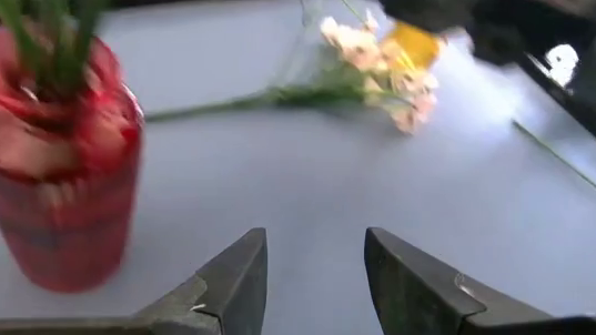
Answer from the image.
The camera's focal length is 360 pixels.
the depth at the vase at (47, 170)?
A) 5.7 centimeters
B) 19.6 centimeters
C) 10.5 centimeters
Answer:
C) 10.5 centimeters
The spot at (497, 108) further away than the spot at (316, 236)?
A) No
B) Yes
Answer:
B) Yes
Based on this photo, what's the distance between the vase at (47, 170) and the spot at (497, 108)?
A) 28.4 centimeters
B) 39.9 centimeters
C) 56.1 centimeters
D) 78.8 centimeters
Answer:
C) 56.1 centimeters
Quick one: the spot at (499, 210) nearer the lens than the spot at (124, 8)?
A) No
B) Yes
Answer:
A) No
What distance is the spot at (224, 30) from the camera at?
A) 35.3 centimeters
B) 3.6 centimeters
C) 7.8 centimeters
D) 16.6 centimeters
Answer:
A) 35.3 centimeters
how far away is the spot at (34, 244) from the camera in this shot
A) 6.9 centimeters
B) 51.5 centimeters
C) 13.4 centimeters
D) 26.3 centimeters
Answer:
C) 13.4 centimeters
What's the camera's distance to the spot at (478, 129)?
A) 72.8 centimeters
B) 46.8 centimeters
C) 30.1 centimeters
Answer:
B) 46.8 centimeters
